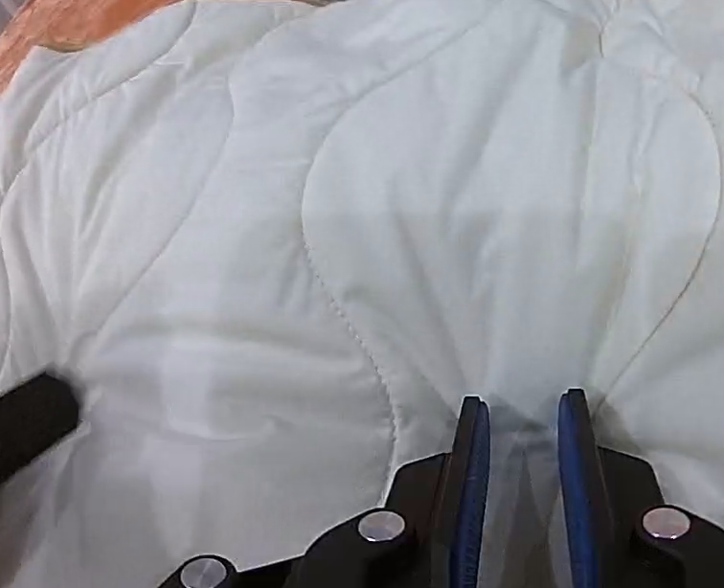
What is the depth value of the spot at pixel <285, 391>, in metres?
0.130 m

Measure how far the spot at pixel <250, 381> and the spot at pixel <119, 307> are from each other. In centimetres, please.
5.6 cm

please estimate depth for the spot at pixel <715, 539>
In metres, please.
0.062 m

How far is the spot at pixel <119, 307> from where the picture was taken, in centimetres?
16.2 cm

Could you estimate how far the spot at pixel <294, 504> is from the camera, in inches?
4.7 in

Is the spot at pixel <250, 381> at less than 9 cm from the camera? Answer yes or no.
no

